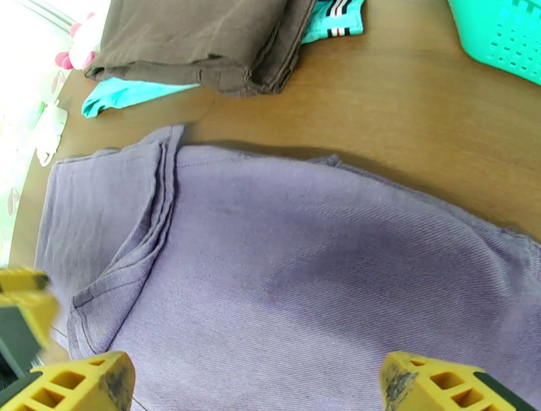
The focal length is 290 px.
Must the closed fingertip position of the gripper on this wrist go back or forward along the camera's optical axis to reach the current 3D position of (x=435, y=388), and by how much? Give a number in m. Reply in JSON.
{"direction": "back", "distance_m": 0.029}

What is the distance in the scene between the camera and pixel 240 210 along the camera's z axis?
190mm

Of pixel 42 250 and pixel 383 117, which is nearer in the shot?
pixel 383 117

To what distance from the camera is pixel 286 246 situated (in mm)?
173

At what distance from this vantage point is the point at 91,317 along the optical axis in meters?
0.22

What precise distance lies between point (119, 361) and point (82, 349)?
0.719ft

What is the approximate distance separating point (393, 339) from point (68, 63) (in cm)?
62.0

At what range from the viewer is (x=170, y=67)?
20.4 centimetres

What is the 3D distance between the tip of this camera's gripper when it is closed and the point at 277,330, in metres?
0.07

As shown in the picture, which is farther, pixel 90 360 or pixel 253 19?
pixel 253 19

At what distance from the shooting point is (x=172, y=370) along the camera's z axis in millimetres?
189

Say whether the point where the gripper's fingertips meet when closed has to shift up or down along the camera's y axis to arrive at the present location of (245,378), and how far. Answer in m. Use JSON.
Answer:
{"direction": "down", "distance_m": 0.051}

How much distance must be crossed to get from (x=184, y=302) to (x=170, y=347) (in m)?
0.04

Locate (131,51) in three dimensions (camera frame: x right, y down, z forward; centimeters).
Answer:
(-13.1, -16.9, 21.4)

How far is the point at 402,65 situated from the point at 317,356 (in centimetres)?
20.5

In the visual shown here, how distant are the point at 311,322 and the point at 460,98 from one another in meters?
0.18

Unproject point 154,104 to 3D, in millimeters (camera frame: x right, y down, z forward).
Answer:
(-117, -126, 263)

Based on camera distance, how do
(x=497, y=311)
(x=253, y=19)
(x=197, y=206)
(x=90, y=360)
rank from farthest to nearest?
(x=197, y=206) > (x=253, y=19) > (x=497, y=311) > (x=90, y=360)

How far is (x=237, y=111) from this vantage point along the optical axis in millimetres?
212

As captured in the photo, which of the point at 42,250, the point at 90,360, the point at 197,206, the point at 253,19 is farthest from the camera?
the point at 42,250

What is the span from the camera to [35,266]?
0.33 m

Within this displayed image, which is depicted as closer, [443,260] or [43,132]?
[443,260]

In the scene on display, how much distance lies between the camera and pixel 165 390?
7.39 inches

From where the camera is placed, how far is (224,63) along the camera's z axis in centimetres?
17.3

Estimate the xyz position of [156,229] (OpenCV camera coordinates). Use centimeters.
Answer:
(-8.6, 0.4, 21.3)

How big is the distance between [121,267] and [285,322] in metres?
0.15

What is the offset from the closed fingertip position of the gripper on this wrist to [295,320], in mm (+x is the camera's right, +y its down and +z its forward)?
(15, 8, 71)
